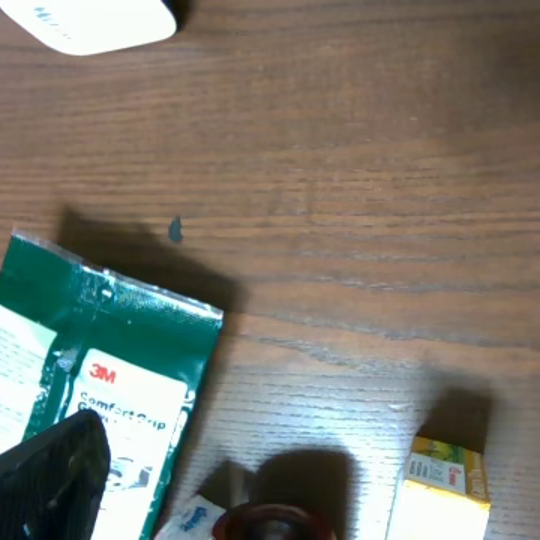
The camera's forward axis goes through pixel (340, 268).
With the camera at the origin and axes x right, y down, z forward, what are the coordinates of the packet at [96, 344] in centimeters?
-13.4, 4.2, 26.6

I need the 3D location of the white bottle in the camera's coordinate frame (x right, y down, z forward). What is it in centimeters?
-15.0, -14.0, 28.1

